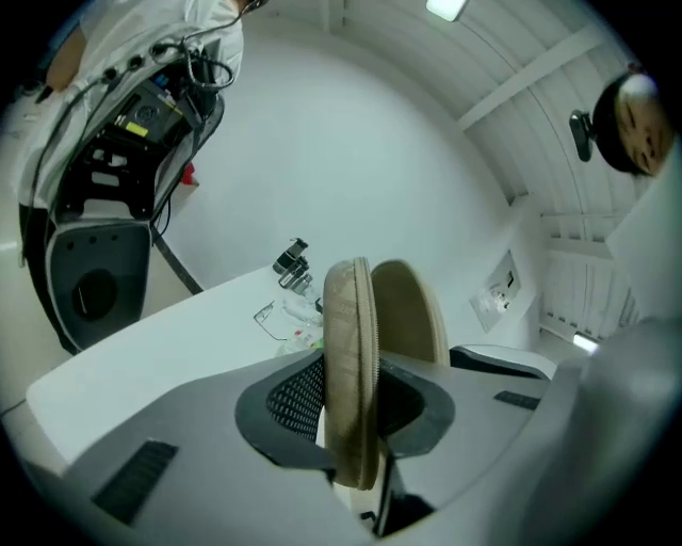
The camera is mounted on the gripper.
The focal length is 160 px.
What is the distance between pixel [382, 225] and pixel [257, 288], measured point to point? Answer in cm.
around 85.2 centimeters
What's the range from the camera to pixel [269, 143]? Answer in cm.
around 92.1 centimeters
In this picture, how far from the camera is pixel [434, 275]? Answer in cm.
around 110.7 centimeters
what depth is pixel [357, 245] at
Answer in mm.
around 1072 millimeters
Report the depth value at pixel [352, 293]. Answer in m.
around 0.099 meters
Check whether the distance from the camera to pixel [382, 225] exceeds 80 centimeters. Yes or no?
yes
